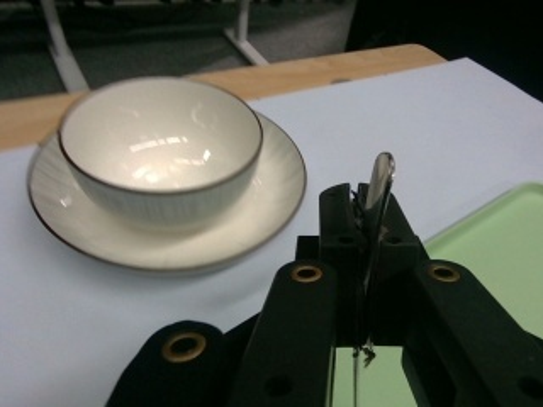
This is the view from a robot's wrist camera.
The breadth of the bowl is about 108 millimeters.
